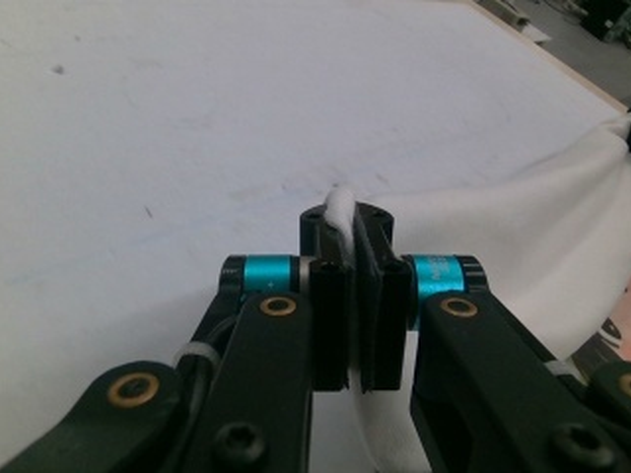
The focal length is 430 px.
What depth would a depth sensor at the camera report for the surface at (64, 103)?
196 millimeters
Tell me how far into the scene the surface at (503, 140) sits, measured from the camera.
330 millimeters
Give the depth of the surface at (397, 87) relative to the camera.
326 millimeters
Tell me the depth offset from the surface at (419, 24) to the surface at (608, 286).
-208 millimeters
